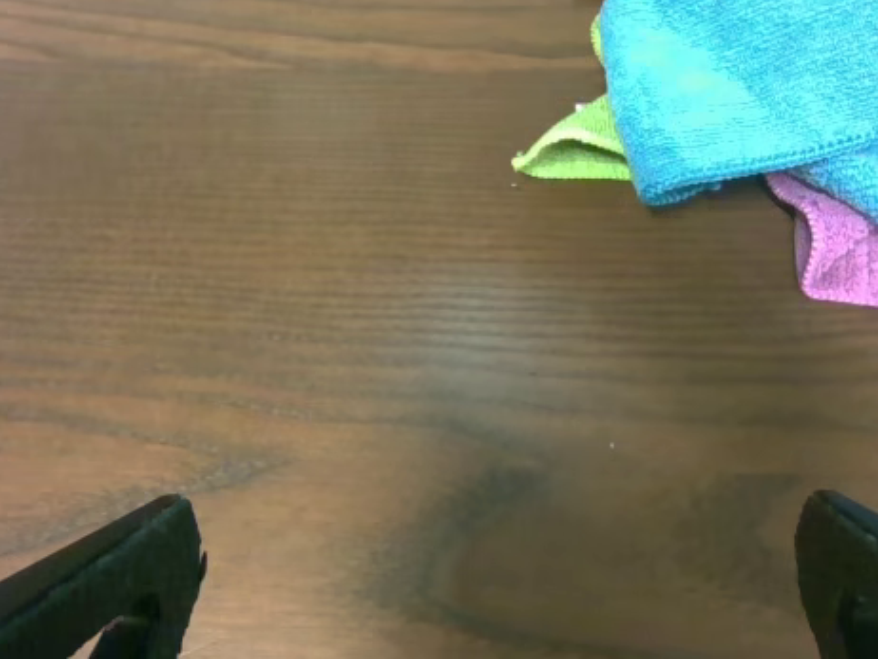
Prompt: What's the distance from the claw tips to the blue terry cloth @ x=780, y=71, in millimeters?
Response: It measures 193 mm.

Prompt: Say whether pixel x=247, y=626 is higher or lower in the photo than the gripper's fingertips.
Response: In the photo, pixel x=247, y=626 appears lower than the gripper's fingertips.

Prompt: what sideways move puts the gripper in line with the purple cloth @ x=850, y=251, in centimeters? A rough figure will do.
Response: Roughly 13 cm right.

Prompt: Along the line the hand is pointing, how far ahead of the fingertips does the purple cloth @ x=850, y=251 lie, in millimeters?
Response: The purple cloth @ x=850, y=251: 139 mm.

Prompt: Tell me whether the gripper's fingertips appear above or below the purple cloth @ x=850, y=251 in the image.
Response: The gripper's fingertips appear below the purple cloth @ x=850, y=251 in the image.

